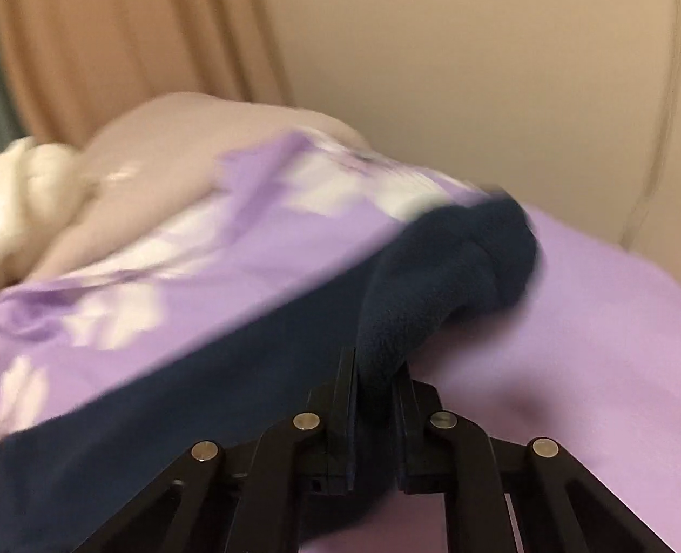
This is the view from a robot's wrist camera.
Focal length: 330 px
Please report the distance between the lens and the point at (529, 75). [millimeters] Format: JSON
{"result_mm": 417}
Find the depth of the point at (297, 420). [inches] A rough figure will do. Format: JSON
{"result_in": 3}
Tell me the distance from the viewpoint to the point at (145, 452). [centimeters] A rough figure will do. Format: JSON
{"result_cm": 14}
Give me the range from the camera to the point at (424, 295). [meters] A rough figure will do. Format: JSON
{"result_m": 0.12}
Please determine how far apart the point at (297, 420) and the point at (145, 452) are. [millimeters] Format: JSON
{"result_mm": 133}
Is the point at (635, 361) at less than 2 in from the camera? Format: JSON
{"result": false}
